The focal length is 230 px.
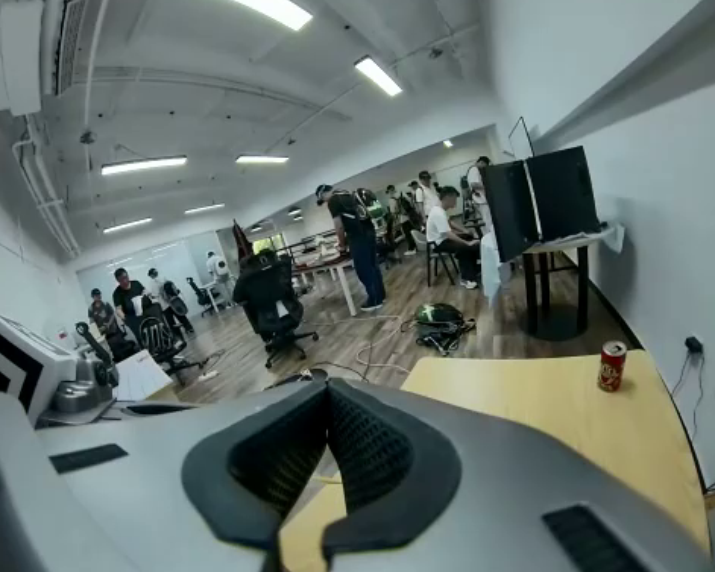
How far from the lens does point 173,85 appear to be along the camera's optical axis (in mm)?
1697

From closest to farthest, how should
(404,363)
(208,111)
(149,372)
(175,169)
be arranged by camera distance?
(149,372), (404,363), (208,111), (175,169)

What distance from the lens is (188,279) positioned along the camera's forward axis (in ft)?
16.118

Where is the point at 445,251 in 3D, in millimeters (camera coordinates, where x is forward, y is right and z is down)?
(2785, 1105, -423)

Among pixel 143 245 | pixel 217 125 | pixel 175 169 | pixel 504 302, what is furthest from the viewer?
pixel 143 245

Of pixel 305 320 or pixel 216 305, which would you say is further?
pixel 216 305

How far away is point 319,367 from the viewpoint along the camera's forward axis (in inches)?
80.44

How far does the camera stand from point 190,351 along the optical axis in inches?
124.86

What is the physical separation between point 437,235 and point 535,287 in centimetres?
151.6

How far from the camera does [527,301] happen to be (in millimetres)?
1527

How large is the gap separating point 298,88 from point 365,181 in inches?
108.58

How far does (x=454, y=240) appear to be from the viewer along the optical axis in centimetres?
266.6

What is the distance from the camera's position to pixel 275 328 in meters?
2.251

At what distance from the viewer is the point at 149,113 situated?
74.55 inches

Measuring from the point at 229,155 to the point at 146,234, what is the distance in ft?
9.997

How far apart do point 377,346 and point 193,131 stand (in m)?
4.510

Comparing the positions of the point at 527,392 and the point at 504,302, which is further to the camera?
the point at 504,302

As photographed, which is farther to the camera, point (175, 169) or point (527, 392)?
point (175, 169)

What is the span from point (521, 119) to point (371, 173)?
3.698 m

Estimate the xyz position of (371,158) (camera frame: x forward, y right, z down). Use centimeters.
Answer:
(458.8, 35.0, -278.3)

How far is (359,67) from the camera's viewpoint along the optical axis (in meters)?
1.965

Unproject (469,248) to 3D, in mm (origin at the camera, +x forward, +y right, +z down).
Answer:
(2614, 1350, -434)

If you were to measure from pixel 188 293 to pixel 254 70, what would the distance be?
5323mm
